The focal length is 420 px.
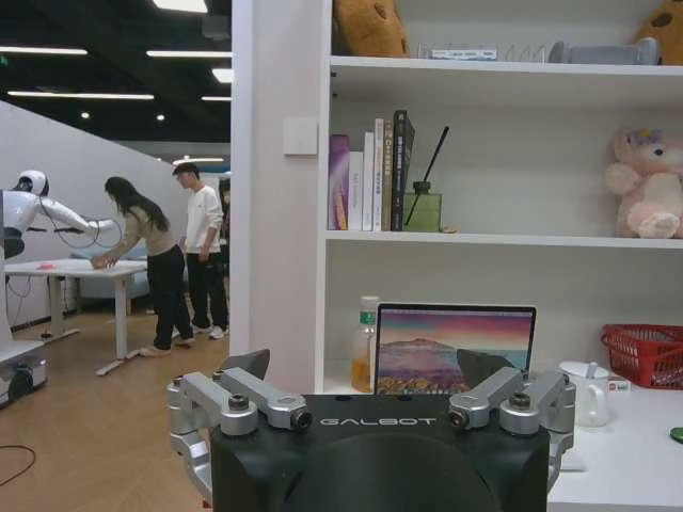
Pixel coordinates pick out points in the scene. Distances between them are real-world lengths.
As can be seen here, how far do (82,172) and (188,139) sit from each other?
1944 mm

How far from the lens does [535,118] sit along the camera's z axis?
3.498 ft

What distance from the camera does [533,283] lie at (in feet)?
3.62

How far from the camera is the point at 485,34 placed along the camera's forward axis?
1.05 metres

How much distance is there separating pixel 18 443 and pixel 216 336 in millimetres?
1904

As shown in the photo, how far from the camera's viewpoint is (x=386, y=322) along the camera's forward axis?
78.5 centimetres

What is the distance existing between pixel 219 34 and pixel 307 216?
5.10 m

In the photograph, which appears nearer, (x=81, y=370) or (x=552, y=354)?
(x=552, y=354)

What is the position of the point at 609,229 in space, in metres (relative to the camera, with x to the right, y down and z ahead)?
(0.695, -0.083, 1.086)

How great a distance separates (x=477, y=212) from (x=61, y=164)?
15.178ft

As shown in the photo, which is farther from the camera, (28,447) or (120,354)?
(120,354)

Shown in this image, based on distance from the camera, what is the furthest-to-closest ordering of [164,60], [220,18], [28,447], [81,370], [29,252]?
[164,60] → [220,18] → [29,252] → [81,370] → [28,447]

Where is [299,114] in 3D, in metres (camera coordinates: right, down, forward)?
(-0.113, -0.379, 1.079)

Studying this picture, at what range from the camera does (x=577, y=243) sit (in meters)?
0.85

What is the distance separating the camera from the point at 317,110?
3.519 feet

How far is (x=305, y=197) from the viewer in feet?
3.60

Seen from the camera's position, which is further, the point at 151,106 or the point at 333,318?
the point at 151,106

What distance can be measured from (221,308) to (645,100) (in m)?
3.63

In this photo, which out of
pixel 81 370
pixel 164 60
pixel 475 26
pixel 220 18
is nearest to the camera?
pixel 475 26

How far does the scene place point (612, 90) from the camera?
0.91 metres

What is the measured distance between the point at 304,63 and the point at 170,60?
5.93 meters

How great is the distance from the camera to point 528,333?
2.600 ft

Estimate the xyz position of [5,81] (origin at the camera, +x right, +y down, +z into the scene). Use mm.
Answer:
(-4364, -2329, 5391)
